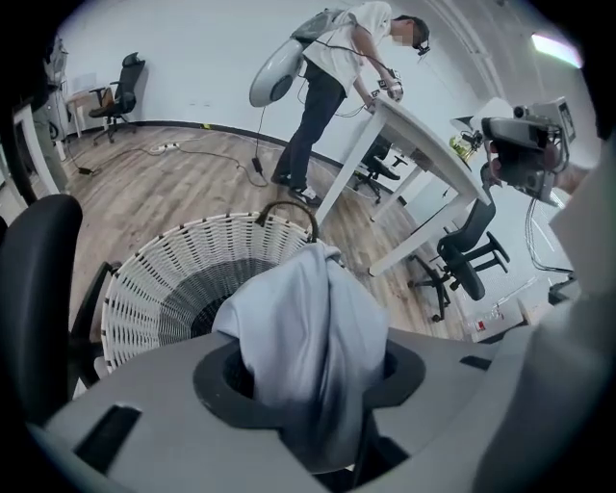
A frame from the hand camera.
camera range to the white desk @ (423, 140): 37 cm.
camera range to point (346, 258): 92 cm.
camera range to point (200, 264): 26 cm.
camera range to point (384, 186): 240 cm.
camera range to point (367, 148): 49 cm.
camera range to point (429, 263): 149 cm.
